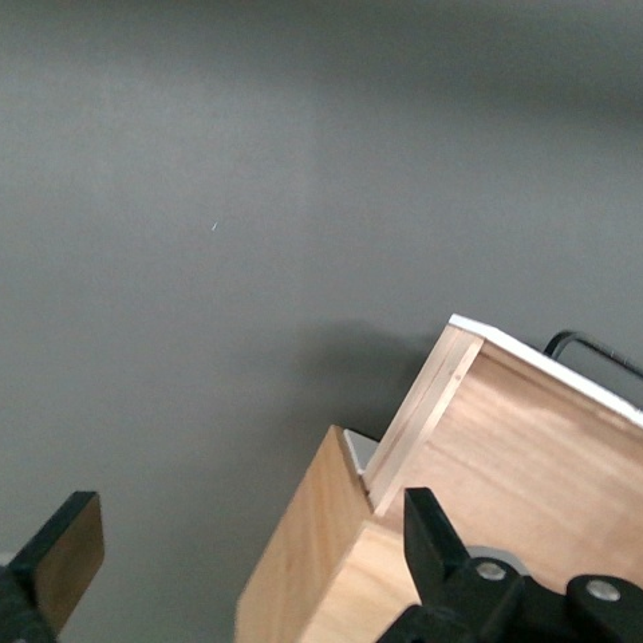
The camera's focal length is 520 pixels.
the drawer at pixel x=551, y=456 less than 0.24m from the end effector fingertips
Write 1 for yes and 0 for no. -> 0
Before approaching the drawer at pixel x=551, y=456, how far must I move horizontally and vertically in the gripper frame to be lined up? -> right by 0.254m, down by 0.085m
